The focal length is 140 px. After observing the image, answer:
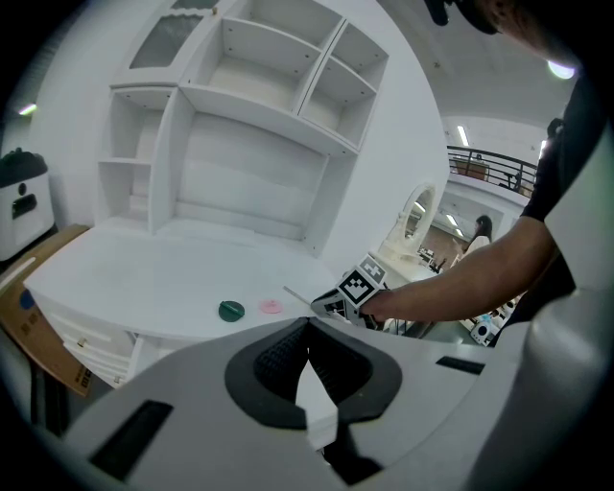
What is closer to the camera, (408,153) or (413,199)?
(408,153)

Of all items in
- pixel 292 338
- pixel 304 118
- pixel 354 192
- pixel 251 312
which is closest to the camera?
pixel 292 338

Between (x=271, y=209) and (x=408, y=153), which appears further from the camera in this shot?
(x=408, y=153)

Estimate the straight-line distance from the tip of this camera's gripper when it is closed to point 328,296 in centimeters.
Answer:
27.8

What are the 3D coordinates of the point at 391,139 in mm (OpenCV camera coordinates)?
(612, -761, 800)

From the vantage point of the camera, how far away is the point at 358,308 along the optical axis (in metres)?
0.27

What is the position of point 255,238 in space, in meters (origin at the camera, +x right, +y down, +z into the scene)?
(-0.240, -0.041, 0.681)

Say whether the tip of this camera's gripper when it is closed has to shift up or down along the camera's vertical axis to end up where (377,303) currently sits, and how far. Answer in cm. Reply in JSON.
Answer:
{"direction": "down", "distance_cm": 6.0}

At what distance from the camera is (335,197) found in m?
0.64

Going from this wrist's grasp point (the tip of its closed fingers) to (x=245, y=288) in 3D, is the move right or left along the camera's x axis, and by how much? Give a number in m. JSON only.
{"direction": "left", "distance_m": 0.168}

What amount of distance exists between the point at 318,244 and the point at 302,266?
7.12 inches

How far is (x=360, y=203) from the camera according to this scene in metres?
0.95

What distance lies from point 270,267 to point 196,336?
1.058 feet

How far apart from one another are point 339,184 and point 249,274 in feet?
1.75

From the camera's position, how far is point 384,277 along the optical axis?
26.7 centimetres

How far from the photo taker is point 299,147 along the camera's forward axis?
0.65 meters

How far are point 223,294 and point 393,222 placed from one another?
1379mm

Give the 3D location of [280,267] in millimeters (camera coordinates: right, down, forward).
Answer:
(-91, 75, 526)

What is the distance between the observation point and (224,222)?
666 mm

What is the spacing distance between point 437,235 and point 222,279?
24.291 ft

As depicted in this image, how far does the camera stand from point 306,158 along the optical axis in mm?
688

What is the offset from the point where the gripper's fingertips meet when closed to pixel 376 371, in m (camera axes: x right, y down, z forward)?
(0.019, -0.006, -0.069)

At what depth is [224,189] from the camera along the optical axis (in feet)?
2.02

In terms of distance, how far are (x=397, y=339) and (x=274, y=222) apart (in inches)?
30.09

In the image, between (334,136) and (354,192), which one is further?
(354,192)

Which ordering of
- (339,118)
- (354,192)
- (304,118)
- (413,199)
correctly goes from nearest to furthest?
(304,118) < (339,118) < (354,192) < (413,199)

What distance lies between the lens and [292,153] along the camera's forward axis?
0.65 meters
